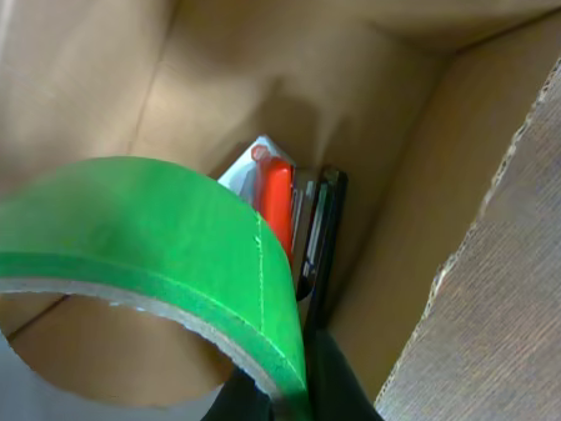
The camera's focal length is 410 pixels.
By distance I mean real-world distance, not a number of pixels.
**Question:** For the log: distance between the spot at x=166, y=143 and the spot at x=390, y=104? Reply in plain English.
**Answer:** A string stretched from the spot at x=166, y=143 to the spot at x=390, y=104 would measure 11 cm.

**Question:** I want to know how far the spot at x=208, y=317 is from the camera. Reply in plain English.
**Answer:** Looking through the camera, the spot at x=208, y=317 is about 6 cm away.

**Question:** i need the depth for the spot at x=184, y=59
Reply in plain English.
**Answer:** Along the camera's viewing axis, the spot at x=184, y=59 is 20 cm out.

